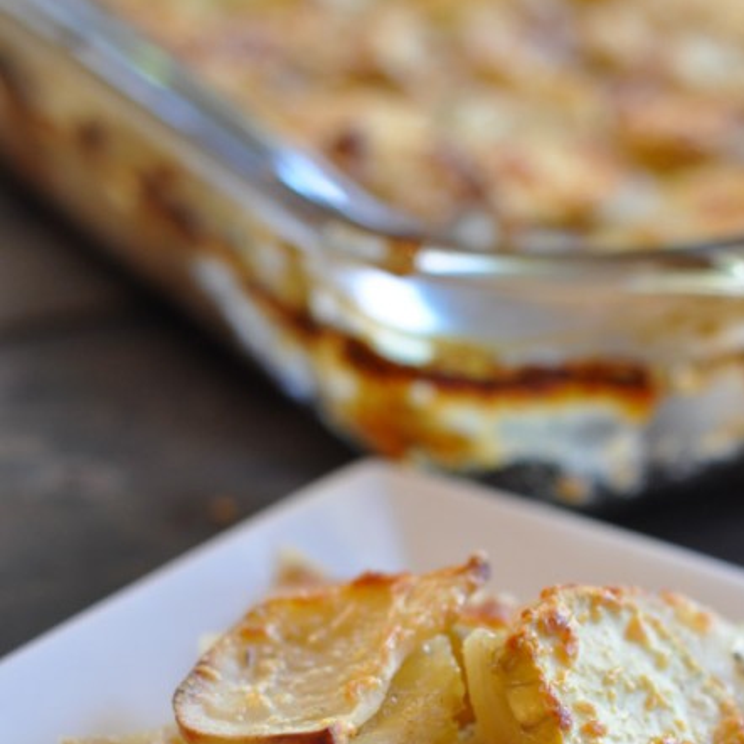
Input: How far is pixel (411, 724) located from the sliced potato seen at (315, 662) (mm)?
Output: 25 millimeters.
Input: the depth at the sliced potato seen at (315, 662) (mm)?
Output: 445 millimeters.
Input: I'd like the distance from the camera to pixel (393, 504). Report lengths in mm.
Output: 545 millimeters.
Input: distance from camera to pixel (470, 411) (mm)?
Output: 583 millimeters.
